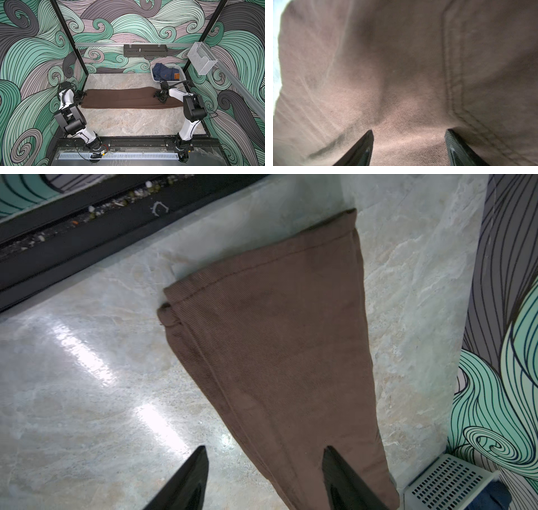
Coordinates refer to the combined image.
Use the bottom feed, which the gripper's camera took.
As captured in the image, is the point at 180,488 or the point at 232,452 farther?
the point at 232,452

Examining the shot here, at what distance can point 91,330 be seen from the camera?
0.148 meters

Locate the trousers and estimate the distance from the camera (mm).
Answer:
(277, 348), 202 mm

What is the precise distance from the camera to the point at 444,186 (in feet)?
0.783

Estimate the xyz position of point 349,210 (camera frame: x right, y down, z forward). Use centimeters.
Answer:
(8.9, -13.3, 19.6)

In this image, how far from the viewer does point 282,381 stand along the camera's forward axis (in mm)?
221

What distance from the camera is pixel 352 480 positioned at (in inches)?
2.72

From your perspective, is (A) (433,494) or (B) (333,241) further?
(A) (433,494)

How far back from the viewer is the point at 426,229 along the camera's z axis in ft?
0.826

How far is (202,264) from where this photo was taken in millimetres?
161

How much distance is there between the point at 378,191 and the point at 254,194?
0.474 ft

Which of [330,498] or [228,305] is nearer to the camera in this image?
[330,498]

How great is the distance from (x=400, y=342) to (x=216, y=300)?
30.8cm

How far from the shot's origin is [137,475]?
0.676 ft

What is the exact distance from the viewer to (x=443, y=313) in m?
0.336

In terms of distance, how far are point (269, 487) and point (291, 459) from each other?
0.077 metres

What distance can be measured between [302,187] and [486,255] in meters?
0.378

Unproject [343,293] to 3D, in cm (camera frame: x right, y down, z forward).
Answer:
(9.0, -5.7, 21.7)
